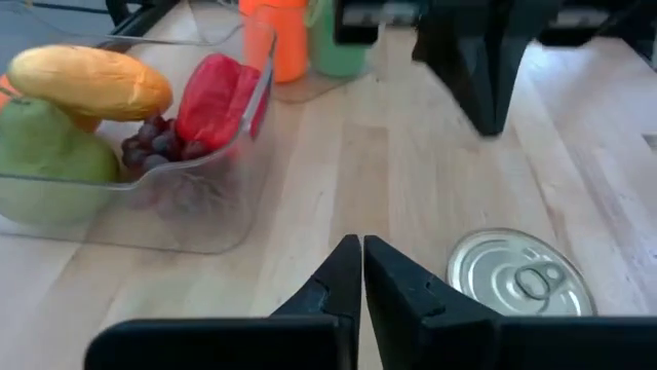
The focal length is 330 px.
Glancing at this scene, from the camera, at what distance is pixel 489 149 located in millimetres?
337

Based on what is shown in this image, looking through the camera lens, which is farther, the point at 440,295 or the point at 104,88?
the point at 104,88

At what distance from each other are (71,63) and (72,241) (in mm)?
131

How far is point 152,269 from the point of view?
0.24 metres

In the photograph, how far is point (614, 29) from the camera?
20.37 inches

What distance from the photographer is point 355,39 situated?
0.23m

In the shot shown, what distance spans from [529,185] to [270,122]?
0.830 ft

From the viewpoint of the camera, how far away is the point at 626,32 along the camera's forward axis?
0.51 m

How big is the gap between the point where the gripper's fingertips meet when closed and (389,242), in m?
0.16

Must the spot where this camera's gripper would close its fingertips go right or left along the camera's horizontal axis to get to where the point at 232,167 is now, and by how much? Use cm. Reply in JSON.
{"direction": "left", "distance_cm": 7.0}

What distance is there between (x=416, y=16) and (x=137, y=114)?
0.22 metres

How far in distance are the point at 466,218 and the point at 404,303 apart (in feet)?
0.77

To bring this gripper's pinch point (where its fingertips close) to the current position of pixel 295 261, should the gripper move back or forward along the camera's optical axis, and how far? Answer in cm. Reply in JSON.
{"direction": "forward", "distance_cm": 13.7}

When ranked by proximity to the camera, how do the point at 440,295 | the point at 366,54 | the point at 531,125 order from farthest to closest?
the point at 366,54 > the point at 531,125 > the point at 440,295

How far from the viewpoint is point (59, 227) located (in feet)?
0.79

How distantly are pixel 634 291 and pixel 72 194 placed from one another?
0.39 m

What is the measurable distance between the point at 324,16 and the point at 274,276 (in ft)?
0.87

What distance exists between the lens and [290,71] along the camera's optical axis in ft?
1.25

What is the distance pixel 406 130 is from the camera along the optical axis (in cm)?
35.3

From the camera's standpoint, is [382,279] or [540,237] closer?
[382,279]

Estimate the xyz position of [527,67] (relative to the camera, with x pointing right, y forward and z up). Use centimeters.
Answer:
(26.6, 44.8, 16.5)

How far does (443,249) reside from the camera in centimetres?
25.9

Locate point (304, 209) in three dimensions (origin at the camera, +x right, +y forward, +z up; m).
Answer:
(-0.022, 0.279, -0.017)

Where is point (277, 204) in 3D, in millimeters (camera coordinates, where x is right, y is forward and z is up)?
(-45, 282, -13)

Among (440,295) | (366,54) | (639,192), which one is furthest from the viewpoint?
(366,54)

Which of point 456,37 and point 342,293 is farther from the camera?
point 456,37

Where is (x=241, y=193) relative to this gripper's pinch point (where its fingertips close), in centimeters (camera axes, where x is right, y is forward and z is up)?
(-7.2, 11.9, 1.6)
